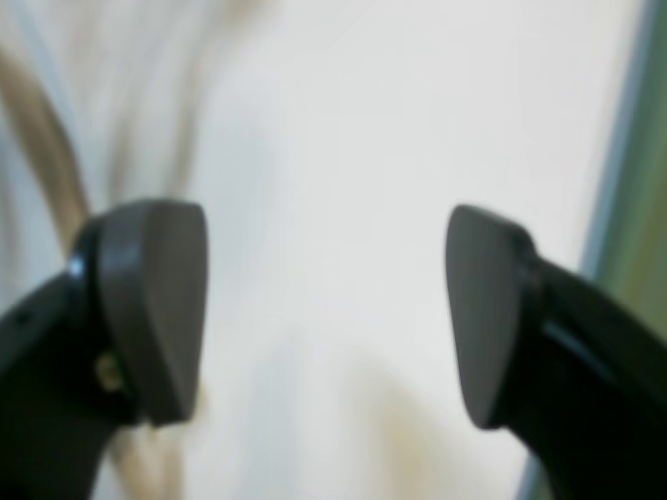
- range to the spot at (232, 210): 19.0 cm.
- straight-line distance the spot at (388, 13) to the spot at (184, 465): 18.0 cm.
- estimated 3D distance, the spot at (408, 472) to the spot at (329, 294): 7.8 cm.
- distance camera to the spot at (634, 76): 20.2 cm.
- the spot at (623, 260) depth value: 20.8 cm.
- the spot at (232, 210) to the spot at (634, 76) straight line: 15.7 cm.
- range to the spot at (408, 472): 20.5 cm.
